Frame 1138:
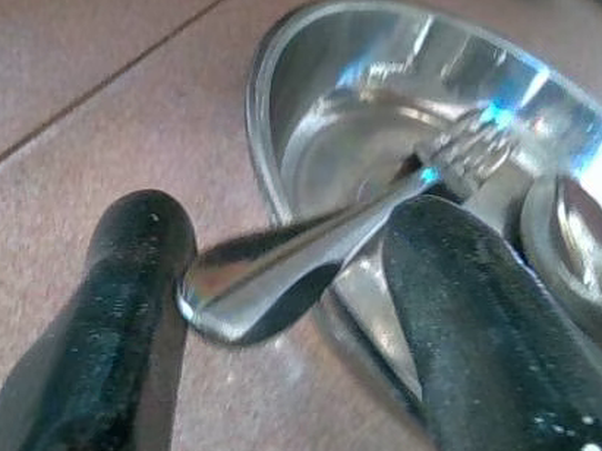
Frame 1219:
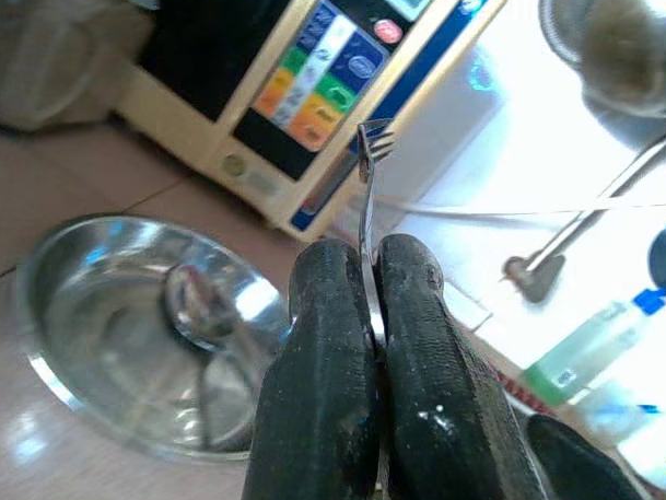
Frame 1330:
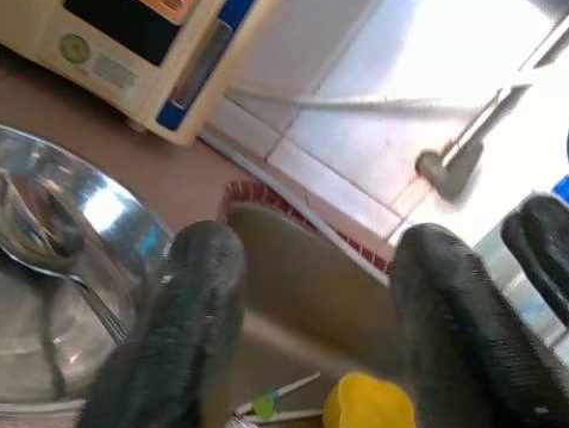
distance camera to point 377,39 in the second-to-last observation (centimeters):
34.5
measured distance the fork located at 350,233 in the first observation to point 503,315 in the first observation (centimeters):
4.2
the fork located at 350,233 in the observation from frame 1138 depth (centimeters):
11.0
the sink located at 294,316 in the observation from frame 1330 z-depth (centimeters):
54.6
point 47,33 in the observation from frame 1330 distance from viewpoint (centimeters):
32.0
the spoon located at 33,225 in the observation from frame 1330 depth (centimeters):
22.0
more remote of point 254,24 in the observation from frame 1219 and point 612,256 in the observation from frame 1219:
point 612,256 in the observation from frame 1219
